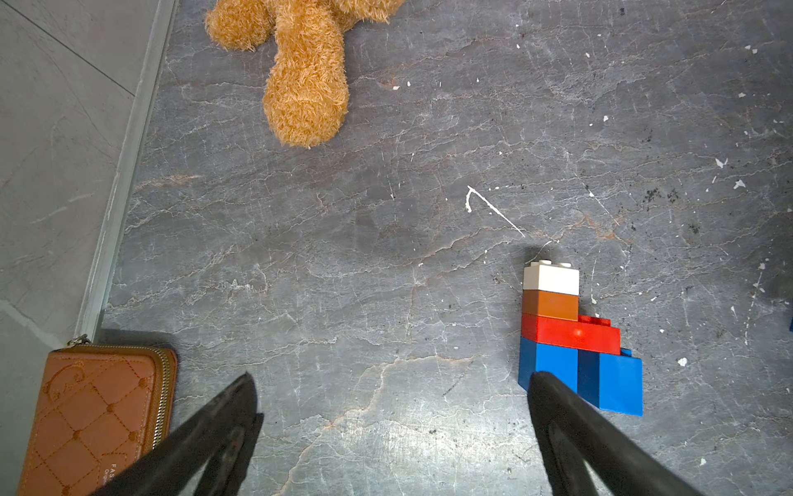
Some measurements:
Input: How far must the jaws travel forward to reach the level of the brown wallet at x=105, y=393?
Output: About 8.6 centimetres
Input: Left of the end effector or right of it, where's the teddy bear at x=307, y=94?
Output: Left
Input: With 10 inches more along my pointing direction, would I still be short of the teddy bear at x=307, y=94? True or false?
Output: False
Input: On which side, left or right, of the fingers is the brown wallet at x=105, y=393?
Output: Left
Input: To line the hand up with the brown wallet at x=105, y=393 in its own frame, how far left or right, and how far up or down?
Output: Left 23.7 centimetres, down 12.1 centimetres
